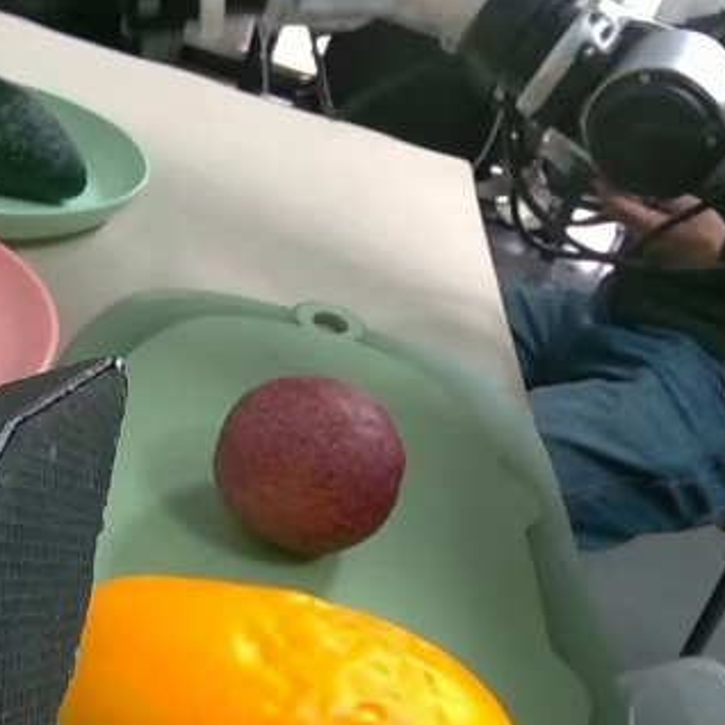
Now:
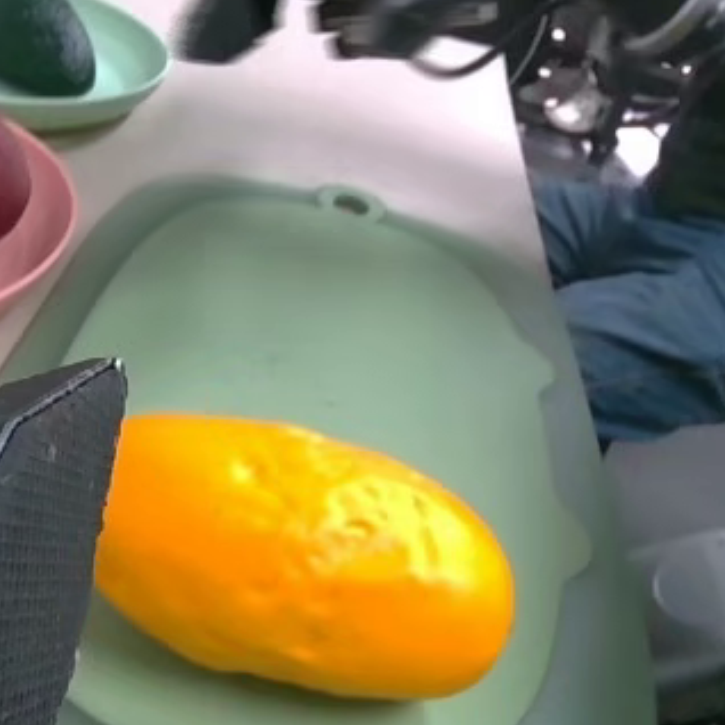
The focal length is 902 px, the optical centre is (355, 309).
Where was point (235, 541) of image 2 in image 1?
out of view
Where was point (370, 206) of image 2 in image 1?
[349, 324]
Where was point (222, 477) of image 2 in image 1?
[226, 655]
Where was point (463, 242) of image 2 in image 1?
[444, 365]
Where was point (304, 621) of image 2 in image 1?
out of view
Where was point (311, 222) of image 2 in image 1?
[291, 341]
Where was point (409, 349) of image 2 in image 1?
hidden
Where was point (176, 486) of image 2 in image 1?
[175, 664]
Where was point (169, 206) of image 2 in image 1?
[147, 324]
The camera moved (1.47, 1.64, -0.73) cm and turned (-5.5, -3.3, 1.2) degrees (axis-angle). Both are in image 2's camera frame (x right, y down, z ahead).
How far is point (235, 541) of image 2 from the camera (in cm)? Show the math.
Match in image 1: out of view, so can't triangulate
Estimated depth ≈ 19.0 cm
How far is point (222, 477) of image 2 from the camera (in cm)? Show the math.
Match in image 1: (226, 655)
Lens distortion: small
Without the rotation = (226, 655) rotated by (5.5, 3.3, -1.2) degrees = (288, 559)
Shift in y = 559 - 477 = 82 px
Pixels from centre = 559 - 309 = 250 px
Depth = (focal length × move down - pixels from centre × move ahead) / shift = (902 × 1.64 - 250 × (-0.73)) / 82 = (1479.28 - (-182.5)) / 82 = 1661.78 / 82 = 20.3 cm
